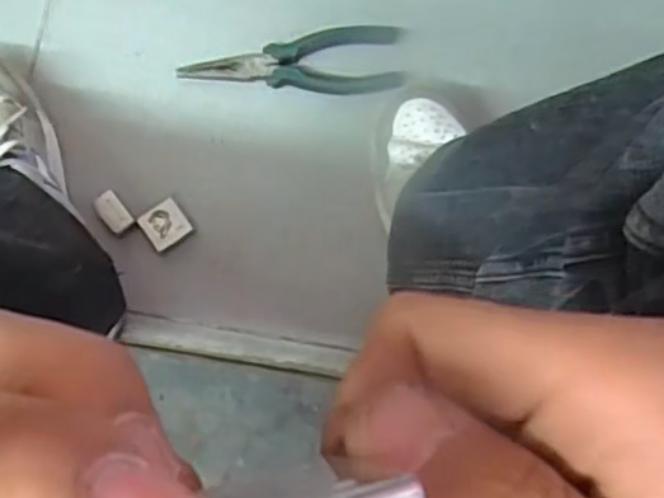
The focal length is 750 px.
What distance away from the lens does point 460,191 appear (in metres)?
0.424

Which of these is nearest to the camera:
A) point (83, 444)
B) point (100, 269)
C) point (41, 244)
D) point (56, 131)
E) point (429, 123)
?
point (83, 444)

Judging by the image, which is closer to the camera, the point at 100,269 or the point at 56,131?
the point at 100,269

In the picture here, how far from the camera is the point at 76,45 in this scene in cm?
70.4

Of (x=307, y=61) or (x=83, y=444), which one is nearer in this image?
(x=83, y=444)

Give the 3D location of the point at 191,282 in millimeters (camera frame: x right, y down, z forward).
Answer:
(-123, 29, 651)

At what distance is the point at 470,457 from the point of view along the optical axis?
0.103 meters

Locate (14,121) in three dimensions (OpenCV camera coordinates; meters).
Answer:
(-0.250, -0.101, 0.589)

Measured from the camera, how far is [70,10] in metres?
0.713

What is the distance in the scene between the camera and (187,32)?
2.323 feet

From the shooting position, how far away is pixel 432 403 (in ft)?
0.369

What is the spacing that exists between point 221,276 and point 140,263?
0.073 m

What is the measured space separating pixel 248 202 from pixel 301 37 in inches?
6.22

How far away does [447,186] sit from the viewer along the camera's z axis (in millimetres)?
435

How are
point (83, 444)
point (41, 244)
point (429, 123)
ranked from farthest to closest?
point (429, 123)
point (41, 244)
point (83, 444)

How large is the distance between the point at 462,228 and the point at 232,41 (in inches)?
14.51

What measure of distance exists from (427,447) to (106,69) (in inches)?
26.14

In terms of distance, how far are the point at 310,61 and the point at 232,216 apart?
0.518 ft

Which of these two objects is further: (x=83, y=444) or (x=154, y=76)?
(x=154, y=76)

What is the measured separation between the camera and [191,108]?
0.688 metres

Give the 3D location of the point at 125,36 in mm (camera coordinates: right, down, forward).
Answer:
(-195, -201, 707)

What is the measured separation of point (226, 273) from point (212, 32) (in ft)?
0.767

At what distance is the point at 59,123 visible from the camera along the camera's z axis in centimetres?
68.0
